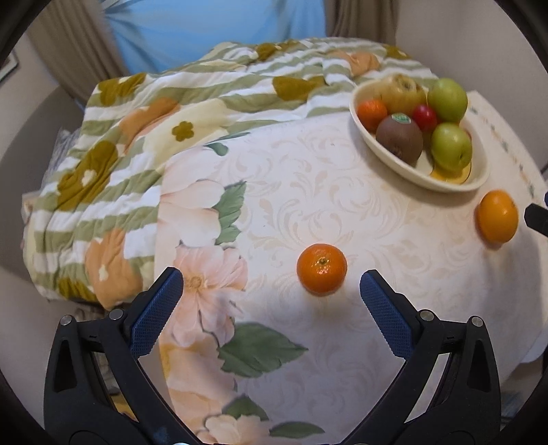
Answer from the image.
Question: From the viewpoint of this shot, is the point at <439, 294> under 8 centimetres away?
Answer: No.

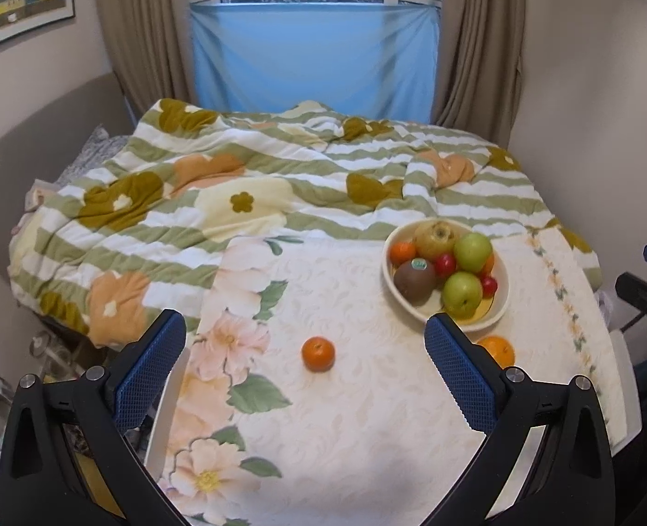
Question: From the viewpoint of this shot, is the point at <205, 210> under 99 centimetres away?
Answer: Yes.

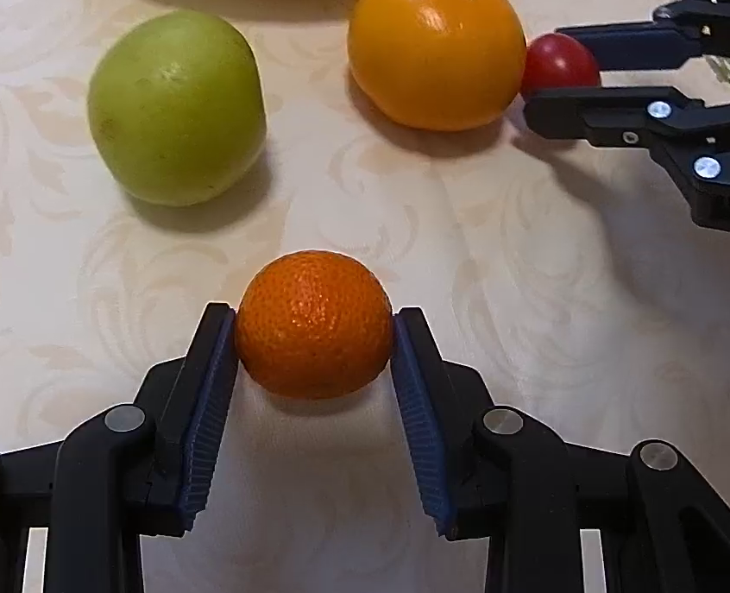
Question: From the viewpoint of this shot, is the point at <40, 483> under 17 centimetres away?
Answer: Yes.

